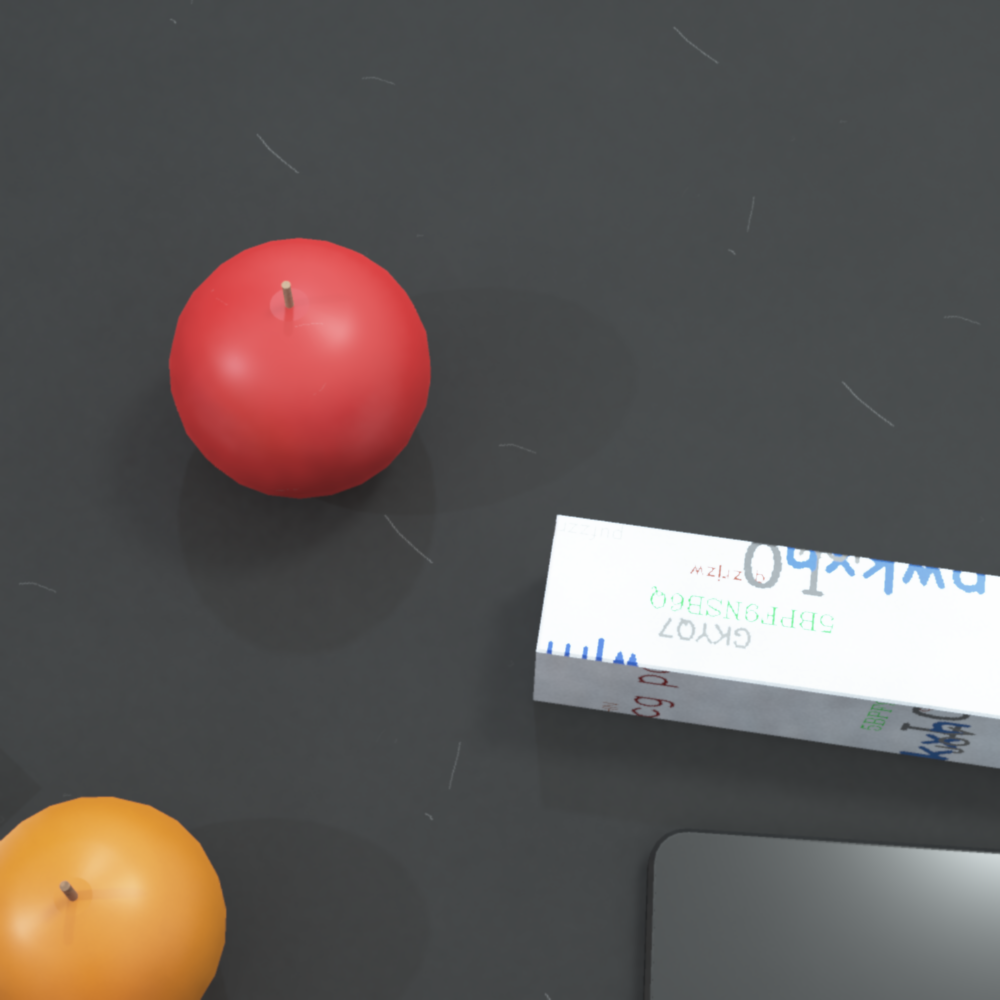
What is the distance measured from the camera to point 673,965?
1.631 ft

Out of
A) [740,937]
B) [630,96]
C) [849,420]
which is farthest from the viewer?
[630,96]

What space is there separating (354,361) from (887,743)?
0.615 feet

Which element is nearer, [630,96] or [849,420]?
[849,420]

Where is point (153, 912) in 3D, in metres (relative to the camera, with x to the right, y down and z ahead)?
(-0.086, 0.102, 0.454)

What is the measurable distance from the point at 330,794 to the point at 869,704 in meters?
0.154

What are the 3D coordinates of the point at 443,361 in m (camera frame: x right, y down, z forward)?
(-0.018, -0.045, 0.591)

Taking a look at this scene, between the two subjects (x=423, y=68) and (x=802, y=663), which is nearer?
(x=802, y=663)

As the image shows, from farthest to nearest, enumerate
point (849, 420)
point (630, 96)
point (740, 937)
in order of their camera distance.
point (630, 96), point (849, 420), point (740, 937)

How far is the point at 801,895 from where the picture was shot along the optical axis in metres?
0.506

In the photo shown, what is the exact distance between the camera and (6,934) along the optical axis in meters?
0.451

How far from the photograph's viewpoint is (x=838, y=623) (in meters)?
0.508

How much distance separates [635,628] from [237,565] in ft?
0.424

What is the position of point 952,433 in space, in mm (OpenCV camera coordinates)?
(143, -21, 580)

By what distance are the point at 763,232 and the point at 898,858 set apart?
21.7 centimetres

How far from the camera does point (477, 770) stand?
0.530 meters

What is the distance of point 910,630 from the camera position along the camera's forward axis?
0.507m

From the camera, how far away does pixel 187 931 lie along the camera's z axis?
46.0 centimetres

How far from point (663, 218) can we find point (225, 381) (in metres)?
0.177

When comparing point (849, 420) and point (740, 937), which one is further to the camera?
point (849, 420)

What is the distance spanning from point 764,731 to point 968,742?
0.057 meters

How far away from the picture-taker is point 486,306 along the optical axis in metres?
0.600

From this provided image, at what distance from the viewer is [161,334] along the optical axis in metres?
0.595
